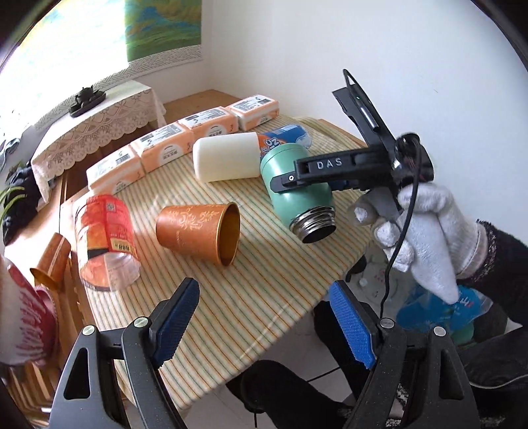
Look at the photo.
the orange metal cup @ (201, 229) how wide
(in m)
0.06 m.

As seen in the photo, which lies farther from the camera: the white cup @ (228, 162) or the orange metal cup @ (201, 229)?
The white cup.

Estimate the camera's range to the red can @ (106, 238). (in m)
0.18 m.

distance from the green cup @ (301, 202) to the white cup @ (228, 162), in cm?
15 cm.

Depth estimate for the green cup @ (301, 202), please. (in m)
0.22 m.

